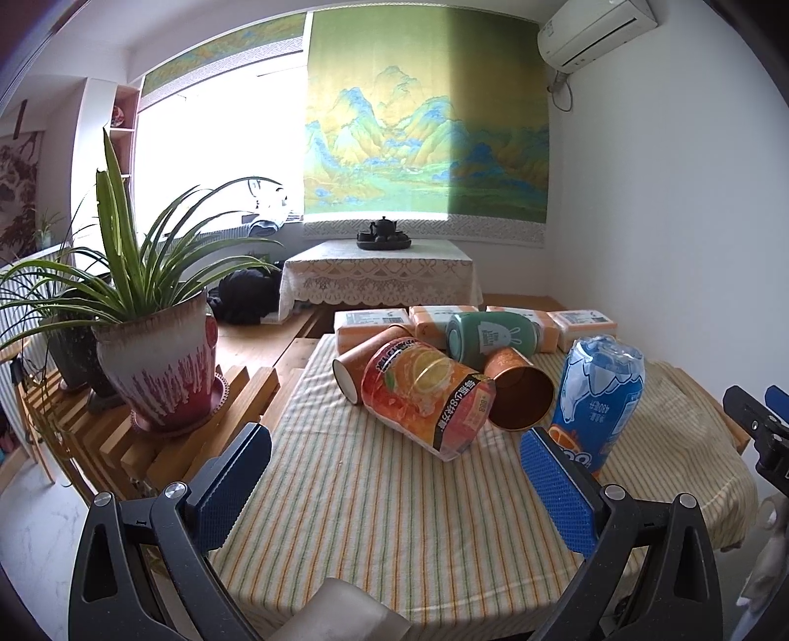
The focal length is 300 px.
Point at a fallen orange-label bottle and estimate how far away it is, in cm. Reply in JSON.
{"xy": [427, 397], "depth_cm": 23.0}
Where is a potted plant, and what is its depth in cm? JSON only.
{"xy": [158, 375], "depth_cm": 23.2}
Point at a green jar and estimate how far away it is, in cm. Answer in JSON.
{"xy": [493, 333], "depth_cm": 35.5}
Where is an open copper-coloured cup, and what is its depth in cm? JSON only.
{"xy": [518, 395], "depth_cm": 29.3}
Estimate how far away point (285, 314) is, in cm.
111.8
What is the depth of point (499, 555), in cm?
16.1
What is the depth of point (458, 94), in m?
1.325
